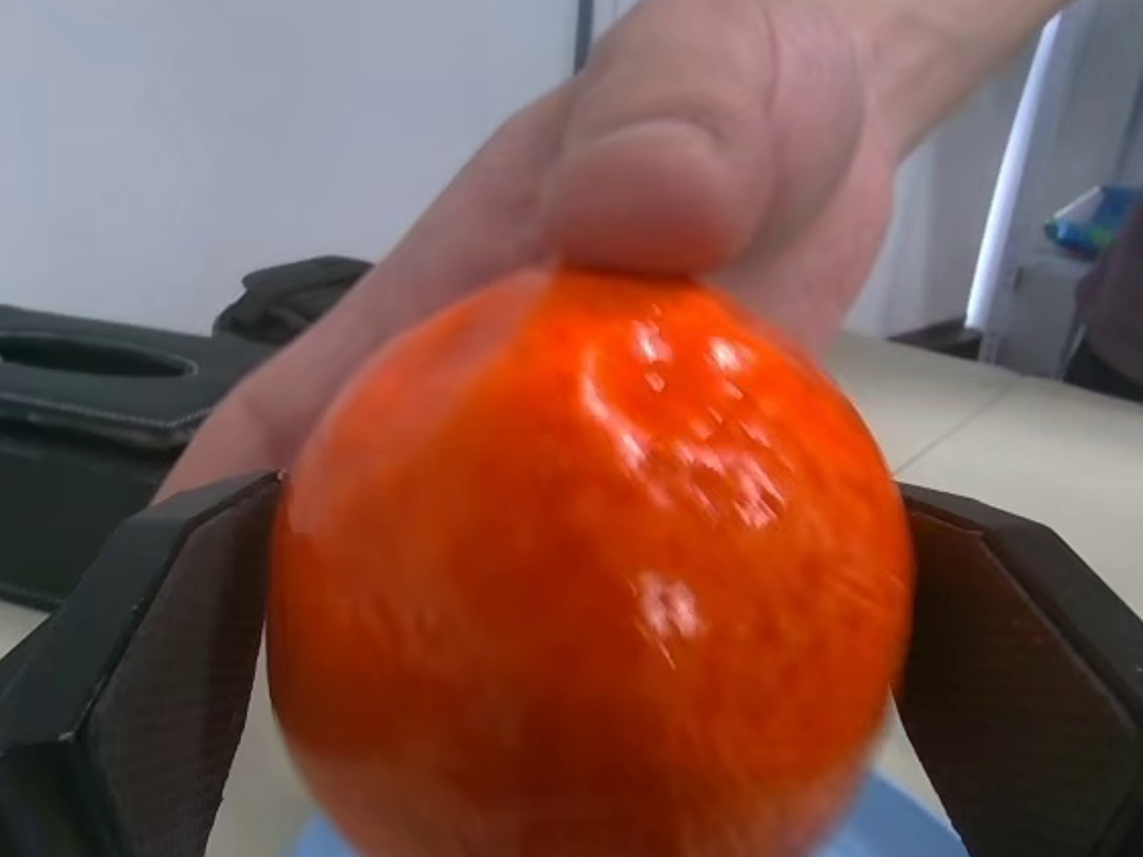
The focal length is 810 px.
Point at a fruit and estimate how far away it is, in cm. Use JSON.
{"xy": [594, 596], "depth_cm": 6.7}
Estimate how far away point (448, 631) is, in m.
0.07
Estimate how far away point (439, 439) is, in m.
0.07
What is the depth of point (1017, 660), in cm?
6.9
